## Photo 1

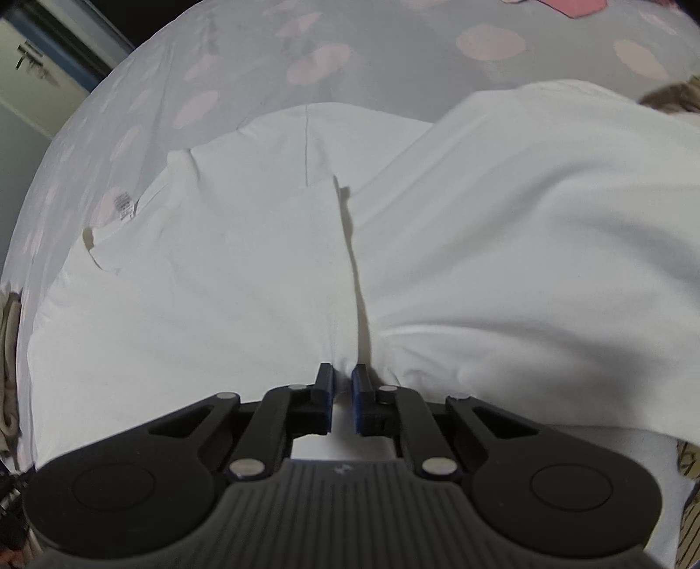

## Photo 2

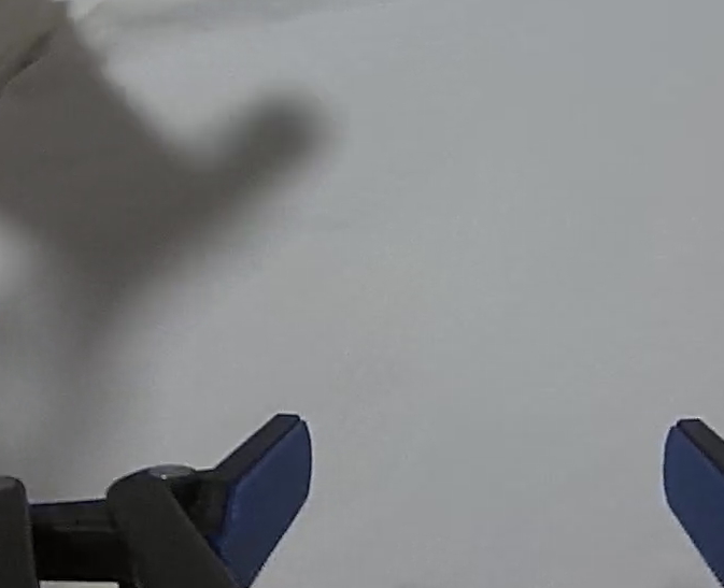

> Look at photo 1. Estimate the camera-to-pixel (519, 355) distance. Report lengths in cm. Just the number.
11.9
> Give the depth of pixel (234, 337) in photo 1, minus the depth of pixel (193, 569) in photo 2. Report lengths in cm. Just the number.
11.9
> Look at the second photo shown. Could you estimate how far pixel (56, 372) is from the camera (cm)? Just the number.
30.6
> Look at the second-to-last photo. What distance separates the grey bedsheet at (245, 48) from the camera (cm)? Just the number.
34.2
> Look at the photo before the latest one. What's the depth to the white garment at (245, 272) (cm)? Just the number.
20.9
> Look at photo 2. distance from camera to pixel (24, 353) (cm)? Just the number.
31.3
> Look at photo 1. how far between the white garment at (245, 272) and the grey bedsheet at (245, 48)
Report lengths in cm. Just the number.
35.6
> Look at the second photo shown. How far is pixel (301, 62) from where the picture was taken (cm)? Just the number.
35.8
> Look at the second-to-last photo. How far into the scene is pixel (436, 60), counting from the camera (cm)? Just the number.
21.9
